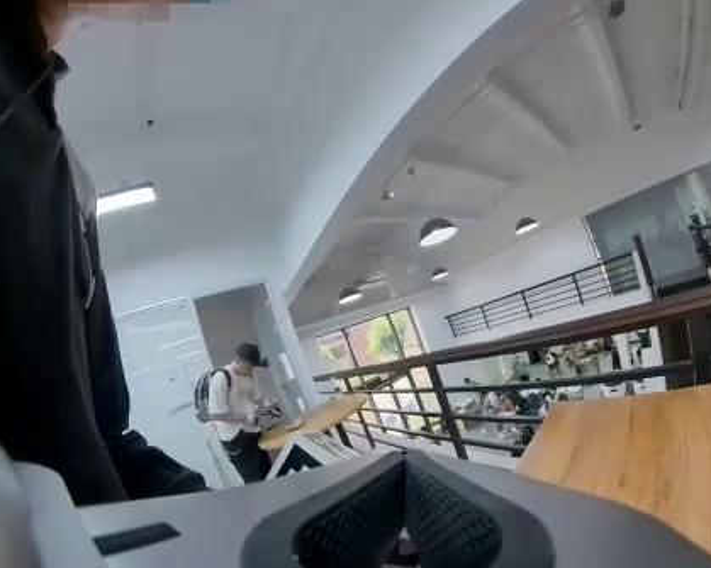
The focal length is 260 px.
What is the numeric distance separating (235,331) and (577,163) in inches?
282.44

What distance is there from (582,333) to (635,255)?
17.361 ft

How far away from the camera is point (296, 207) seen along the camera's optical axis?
8.683ft

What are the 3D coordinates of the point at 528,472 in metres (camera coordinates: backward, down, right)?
(-0.409, 0.437, 0.396)

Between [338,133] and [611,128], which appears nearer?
[338,133]

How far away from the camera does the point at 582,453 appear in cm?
36.3

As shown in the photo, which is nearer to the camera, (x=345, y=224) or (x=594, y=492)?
(x=594, y=492)

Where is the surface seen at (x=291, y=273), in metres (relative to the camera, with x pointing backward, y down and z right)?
(-2.994, -0.123, -0.736)

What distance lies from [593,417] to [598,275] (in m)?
6.270

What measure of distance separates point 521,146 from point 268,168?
4406 millimetres

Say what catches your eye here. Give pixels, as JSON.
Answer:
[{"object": "black railing", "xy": [628, 336]}]

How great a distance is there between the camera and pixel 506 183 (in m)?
5.240

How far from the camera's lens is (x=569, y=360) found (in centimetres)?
531.7

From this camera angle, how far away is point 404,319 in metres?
7.230

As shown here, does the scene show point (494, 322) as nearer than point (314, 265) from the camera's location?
No

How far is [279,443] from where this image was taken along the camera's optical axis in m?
1.672

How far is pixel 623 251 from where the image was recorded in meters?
3.868

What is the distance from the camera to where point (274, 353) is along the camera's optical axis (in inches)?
134.08
